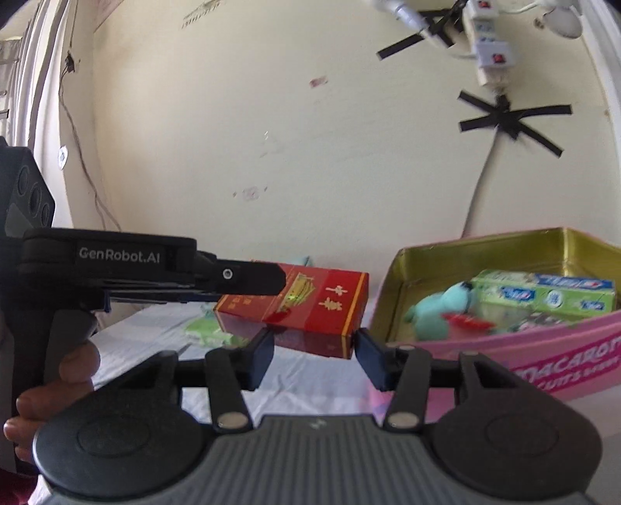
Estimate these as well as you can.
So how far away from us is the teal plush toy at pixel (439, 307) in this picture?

244 millimeters

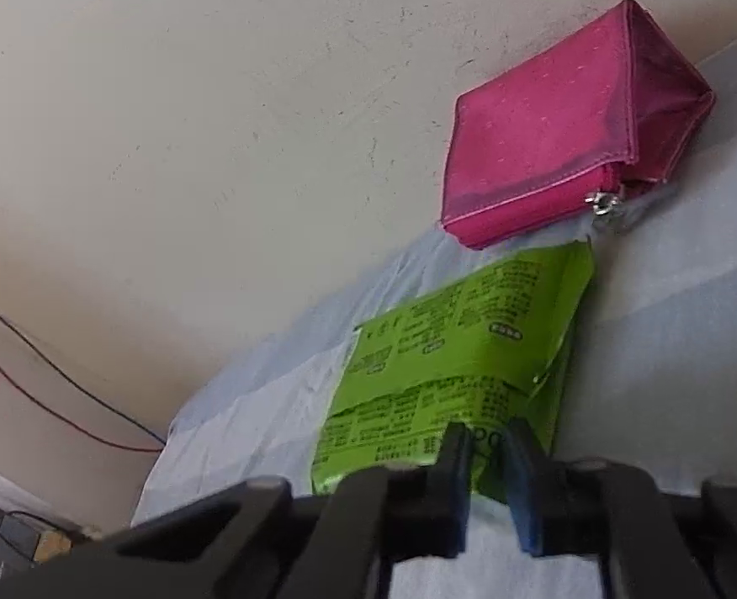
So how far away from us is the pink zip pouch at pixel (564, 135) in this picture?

200 millimeters

